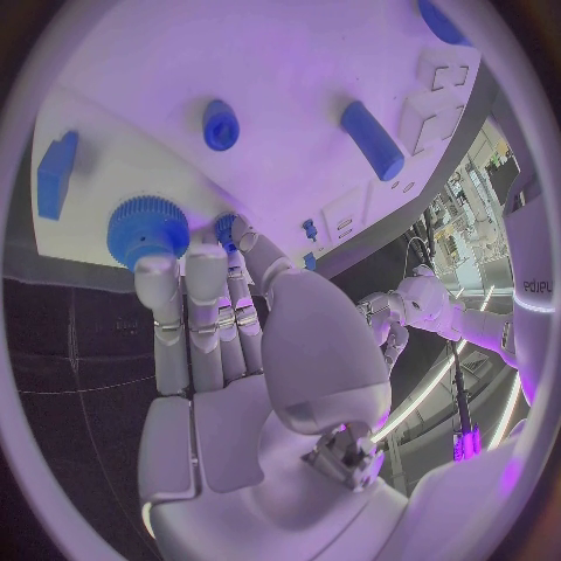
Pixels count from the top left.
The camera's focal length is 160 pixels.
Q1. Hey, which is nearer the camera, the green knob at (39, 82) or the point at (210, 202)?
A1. Not in this picture

Q2. From where this photo was taken, how far away is the ridged blue knob at (149, 228)? Answer in cm. Leave out the unit.
A2. 7.7

